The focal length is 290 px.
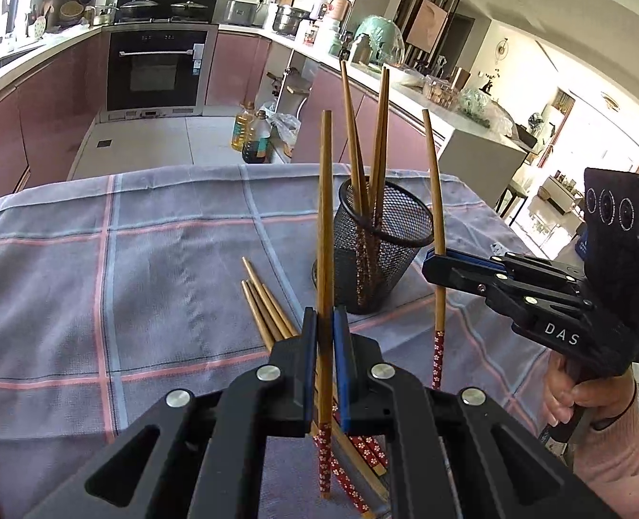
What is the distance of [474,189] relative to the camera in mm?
946

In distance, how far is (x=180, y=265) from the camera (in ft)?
0.814

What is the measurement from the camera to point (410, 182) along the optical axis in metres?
0.495

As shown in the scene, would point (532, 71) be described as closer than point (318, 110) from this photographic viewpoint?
No

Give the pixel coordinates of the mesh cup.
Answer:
(385, 242)

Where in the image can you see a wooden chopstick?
(326, 199)

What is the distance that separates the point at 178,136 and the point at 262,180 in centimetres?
188.2

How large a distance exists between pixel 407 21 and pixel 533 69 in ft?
10.707

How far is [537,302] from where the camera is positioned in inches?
4.75

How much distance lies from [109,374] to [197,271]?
124 mm

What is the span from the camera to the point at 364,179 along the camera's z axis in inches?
9.75

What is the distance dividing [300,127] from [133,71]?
143.7cm

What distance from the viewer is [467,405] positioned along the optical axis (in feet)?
0.211

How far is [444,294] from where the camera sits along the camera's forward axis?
179mm

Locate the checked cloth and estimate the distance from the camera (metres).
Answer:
(130, 242), 0.243 metres

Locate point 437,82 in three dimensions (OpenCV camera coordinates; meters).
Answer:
(0.445, -0.660, 0.895)

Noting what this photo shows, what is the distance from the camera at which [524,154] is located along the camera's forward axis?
38.46 inches

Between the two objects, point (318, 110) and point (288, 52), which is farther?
point (288, 52)

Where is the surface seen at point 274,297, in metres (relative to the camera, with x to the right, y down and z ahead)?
(-0.040, 0.035, 0.260)

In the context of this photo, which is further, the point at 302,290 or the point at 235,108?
the point at 235,108
